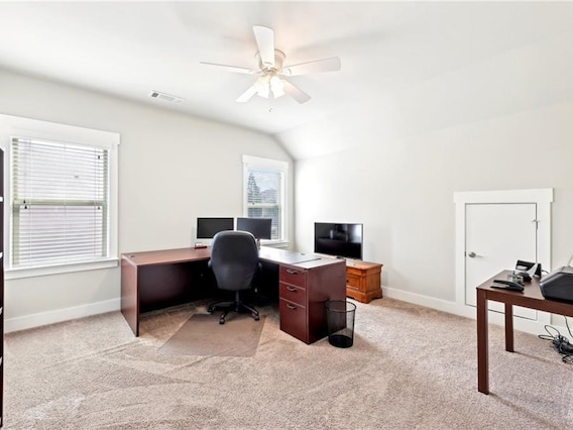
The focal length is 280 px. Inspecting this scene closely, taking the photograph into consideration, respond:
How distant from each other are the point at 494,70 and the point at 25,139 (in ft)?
16.1

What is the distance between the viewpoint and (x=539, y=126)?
302 cm

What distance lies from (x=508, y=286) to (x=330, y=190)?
10.8 feet

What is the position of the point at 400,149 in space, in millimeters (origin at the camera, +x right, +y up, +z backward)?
(1654, 944, -4144)

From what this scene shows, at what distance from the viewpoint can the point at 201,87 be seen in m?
3.27

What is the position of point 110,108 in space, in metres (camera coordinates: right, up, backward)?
(-2.24, 1.35, -3.52)

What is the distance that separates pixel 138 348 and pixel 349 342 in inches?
79.5

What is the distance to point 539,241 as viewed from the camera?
9.98 feet

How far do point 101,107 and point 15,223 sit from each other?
163cm

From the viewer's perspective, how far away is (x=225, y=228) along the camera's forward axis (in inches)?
163

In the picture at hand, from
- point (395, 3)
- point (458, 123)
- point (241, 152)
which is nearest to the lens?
point (395, 3)

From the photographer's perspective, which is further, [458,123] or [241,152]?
[241,152]

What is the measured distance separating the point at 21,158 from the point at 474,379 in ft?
15.7

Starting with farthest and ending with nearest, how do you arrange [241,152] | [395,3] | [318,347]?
[241,152], [318,347], [395,3]

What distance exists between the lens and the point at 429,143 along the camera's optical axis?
386 centimetres

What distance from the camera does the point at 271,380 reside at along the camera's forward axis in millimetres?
2185

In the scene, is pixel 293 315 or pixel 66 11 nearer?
pixel 66 11

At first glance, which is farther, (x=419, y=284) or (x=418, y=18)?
(x=419, y=284)

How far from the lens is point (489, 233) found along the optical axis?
3.37 m

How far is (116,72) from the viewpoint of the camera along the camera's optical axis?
2.91m

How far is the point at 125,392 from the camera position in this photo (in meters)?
2.02

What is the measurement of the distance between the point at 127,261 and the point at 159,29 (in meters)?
2.37

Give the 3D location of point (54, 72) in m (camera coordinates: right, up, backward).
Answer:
(-2.42, 1.49, -2.88)
